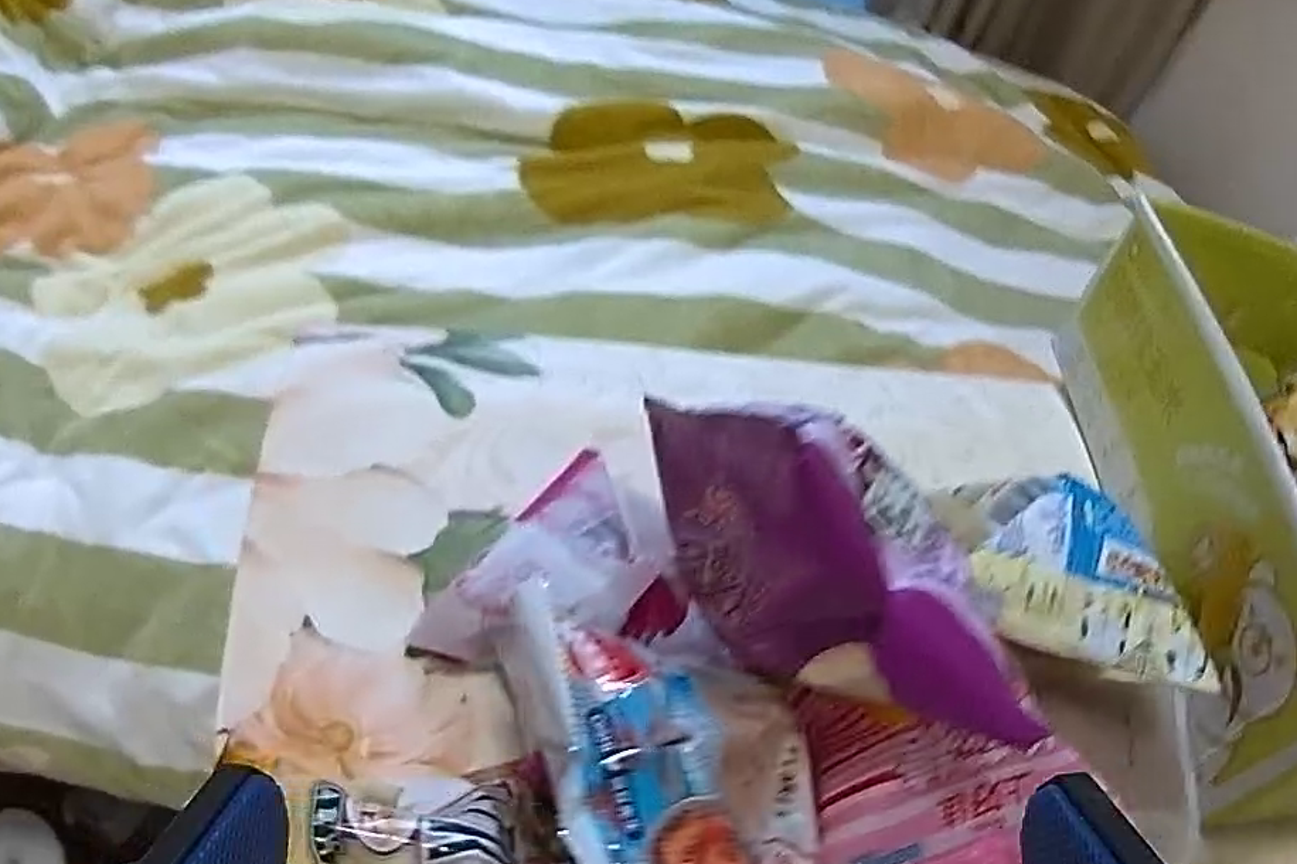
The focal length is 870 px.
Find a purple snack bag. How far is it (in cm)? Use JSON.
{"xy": [804, 547], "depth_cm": 21.1}
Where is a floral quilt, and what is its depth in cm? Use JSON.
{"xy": [65, 387], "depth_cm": 54.9}
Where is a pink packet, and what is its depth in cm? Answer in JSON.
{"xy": [915, 802], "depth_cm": 25.6}
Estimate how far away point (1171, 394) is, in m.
0.370
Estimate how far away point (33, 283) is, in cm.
58.4
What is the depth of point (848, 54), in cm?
96.7
